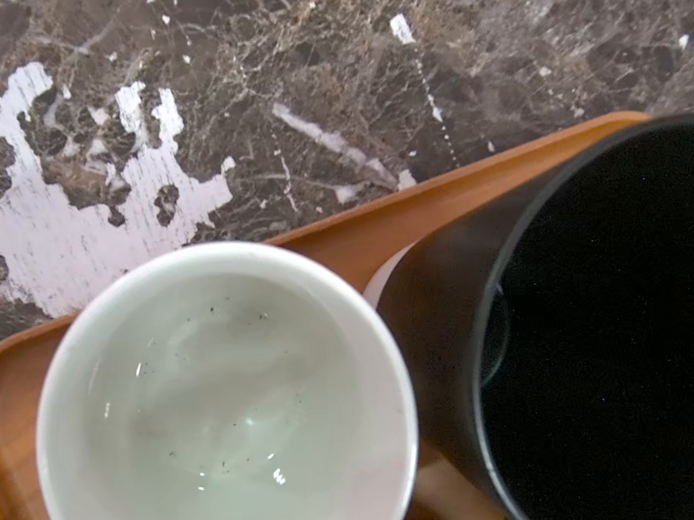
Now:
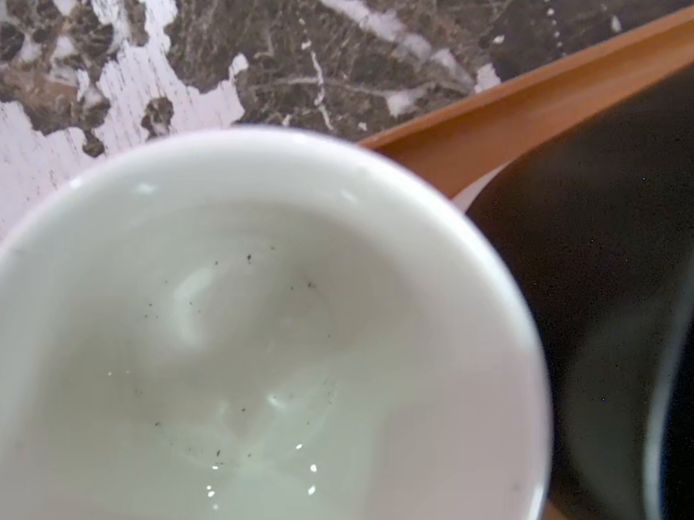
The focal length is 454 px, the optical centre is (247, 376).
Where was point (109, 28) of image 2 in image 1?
[132, 135]
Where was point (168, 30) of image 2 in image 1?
[176, 138]
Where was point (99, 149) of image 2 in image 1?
[121, 221]
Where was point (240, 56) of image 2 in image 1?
[229, 158]
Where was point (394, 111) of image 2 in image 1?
[341, 199]
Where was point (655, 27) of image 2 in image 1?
[511, 153]
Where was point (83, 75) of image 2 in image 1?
[111, 167]
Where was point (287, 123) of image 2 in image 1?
[264, 206]
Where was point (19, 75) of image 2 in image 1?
[62, 165]
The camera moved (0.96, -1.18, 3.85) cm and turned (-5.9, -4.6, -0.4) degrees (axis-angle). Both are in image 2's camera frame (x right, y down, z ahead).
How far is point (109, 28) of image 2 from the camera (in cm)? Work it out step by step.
Same point in image 1: (132, 135)
Lens distortion: small, but non-square pixels can throw off triangulation
Depth by eye ~ 12.9 cm
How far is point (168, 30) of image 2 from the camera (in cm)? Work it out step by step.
Same point in image 1: (176, 138)
Lens distortion: small, but non-square pixels can throw off triangulation
Depth by eye ~ 12.9 cm
